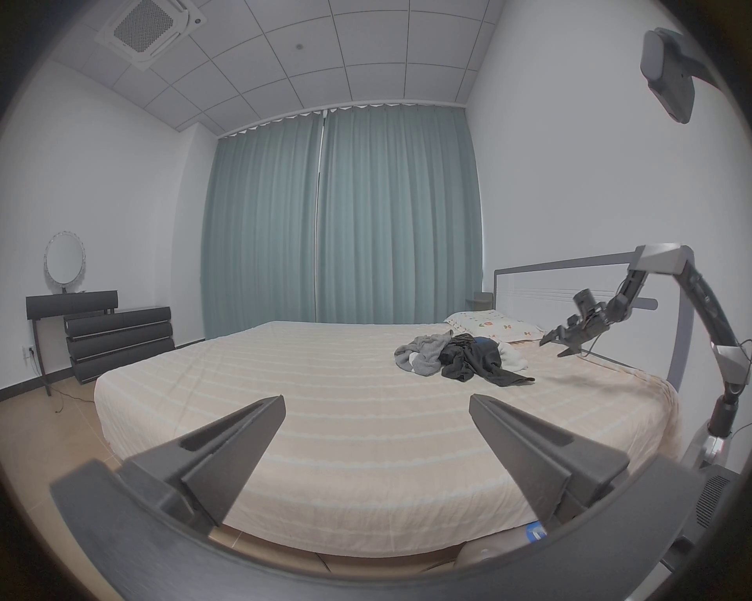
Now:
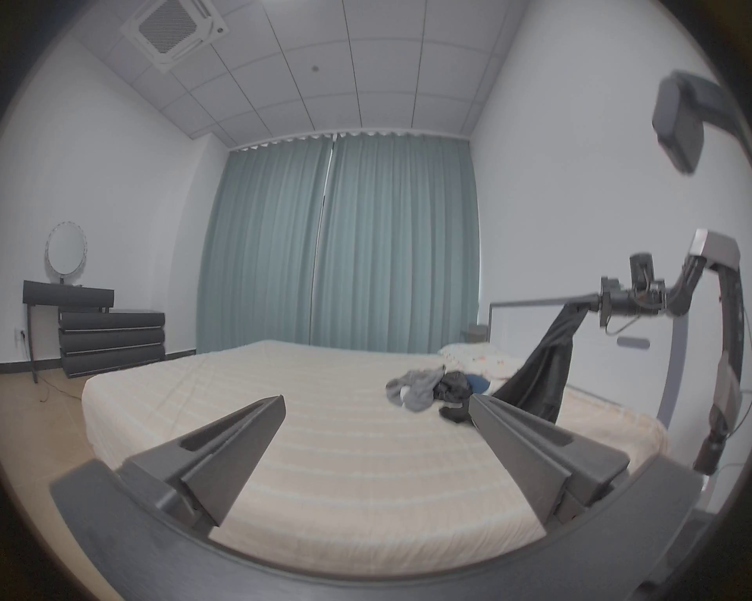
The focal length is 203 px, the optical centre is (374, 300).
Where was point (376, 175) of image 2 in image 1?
[370, 147]
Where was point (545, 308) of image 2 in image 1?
[548, 271]
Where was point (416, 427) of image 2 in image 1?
[427, 390]
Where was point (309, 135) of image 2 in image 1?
[298, 114]
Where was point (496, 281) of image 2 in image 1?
[499, 246]
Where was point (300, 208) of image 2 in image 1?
[295, 188]
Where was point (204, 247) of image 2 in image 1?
[202, 237]
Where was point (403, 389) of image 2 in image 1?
[412, 355]
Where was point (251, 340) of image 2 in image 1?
[258, 324]
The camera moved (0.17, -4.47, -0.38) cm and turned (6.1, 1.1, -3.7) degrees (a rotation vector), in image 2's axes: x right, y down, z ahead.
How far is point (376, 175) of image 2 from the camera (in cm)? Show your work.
In image 1: (370, 147)
Lens distortion: too large to triangulate
Depth ≈ 205.0 cm
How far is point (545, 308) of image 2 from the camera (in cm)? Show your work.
In image 1: (548, 271)
Lens distortion: too large to triangulate
Depth ≈ 94.9 cm
